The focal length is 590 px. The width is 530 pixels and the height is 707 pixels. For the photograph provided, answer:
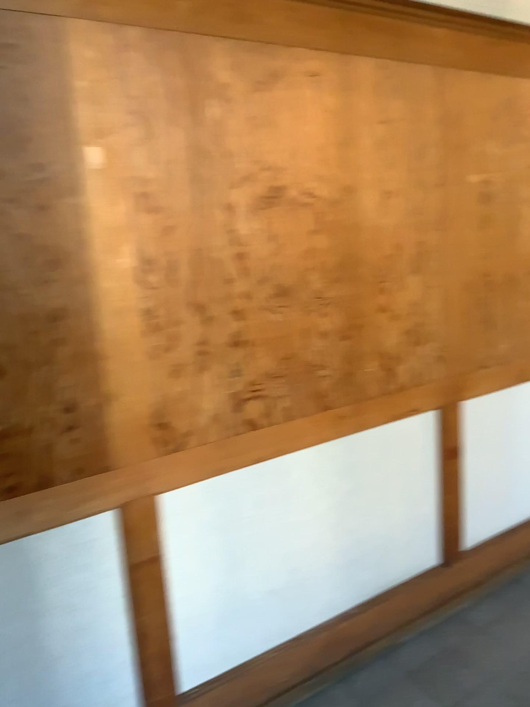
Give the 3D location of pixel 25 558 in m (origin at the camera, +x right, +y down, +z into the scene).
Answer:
(-0.60, 0.53, 1.48)

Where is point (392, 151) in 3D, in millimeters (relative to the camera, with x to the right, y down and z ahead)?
(427, -646, 1962)

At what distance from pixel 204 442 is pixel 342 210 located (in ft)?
2.77

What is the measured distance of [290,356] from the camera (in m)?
1.83

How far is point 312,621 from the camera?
6.74 feet

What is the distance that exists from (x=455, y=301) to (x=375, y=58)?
0.91 meters

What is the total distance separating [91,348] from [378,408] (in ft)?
3.44

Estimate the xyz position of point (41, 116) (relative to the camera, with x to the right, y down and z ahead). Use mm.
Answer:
(-512, -529, 1354)

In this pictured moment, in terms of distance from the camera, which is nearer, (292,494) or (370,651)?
(292,494)

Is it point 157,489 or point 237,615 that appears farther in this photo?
point 237,615

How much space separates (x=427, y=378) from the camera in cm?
219

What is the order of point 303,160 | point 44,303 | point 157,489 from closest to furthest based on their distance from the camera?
1. point 44,303
2. point 157,489
3. point 303,160

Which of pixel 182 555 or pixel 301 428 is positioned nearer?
pixel 182 555

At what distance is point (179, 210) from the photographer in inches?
61.9

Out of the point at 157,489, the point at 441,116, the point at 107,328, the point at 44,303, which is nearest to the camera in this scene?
the point at 44,303

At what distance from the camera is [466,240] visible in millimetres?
2221

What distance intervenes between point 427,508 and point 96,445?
55.0 inches

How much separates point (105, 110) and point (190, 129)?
232mm

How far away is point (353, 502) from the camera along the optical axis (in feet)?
6.90

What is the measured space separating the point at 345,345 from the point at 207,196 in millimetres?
680

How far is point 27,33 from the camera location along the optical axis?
1.32 m

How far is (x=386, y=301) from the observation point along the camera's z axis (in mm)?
2029

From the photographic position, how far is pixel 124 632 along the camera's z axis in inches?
65.1
